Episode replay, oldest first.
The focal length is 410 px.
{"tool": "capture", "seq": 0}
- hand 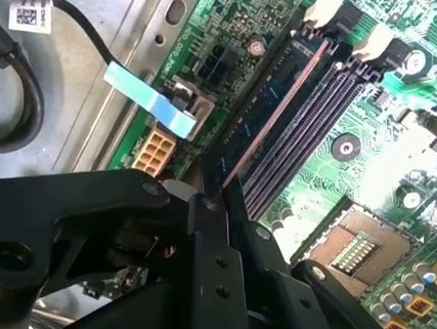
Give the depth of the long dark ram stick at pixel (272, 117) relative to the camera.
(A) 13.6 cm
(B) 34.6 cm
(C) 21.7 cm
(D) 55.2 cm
(A) 13.6 cm
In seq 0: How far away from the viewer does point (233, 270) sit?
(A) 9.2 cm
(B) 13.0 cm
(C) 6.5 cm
(A) 9.2 cm
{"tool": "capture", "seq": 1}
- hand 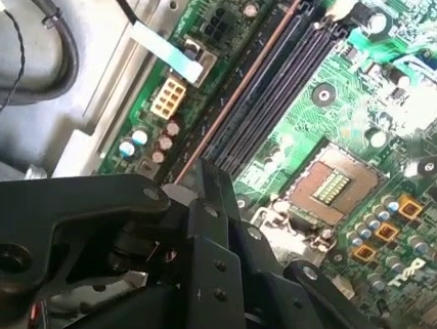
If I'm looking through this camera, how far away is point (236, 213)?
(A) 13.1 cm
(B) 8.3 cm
(A) 13.1 cm
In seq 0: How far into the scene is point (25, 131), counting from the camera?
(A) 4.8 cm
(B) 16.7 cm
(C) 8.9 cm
(B) 16.7 cm
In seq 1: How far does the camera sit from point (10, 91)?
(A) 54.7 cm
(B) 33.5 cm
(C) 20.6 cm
(C) 20.6 cm
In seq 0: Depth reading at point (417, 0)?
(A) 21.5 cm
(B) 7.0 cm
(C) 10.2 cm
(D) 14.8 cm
(D) 14.8 cm
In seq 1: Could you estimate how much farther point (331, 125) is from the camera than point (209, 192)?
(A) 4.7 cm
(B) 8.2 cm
(B) 8.2 cm
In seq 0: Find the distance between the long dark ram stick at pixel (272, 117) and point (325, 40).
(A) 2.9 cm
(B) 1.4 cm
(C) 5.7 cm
(A) 2.9 cm
